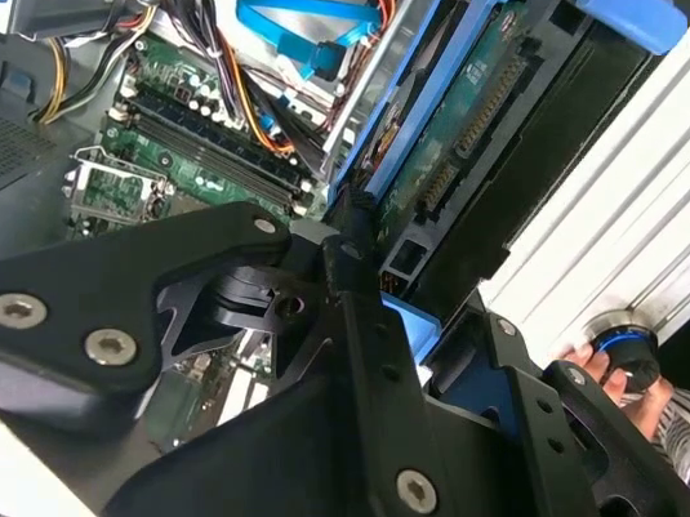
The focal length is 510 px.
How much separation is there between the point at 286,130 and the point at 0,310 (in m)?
0.28

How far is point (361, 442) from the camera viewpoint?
6.6cm

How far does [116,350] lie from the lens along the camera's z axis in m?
0.07

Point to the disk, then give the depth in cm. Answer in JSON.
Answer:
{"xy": [472, 130], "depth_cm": 11.4}

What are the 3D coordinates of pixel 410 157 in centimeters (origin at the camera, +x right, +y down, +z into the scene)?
(1.9, -2.8, 14.4)

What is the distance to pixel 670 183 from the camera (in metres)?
0.41

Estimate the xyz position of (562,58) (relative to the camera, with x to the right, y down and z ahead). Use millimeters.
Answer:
(43, -40, 100)

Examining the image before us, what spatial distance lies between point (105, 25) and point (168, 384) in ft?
0.93

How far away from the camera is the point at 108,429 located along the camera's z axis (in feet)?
0.21

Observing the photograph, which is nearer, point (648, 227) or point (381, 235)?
point (381, 235)

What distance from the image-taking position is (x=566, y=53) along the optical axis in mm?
100

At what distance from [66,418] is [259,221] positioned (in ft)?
0.19

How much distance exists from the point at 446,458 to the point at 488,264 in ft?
0.18

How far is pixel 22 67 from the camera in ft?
1.28

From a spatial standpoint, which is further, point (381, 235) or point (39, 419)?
point (381, 235)

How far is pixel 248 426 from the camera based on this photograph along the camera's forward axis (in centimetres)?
7.0

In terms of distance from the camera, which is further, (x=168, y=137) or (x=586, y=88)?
(x=168, y=137)

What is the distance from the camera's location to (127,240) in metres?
0.09
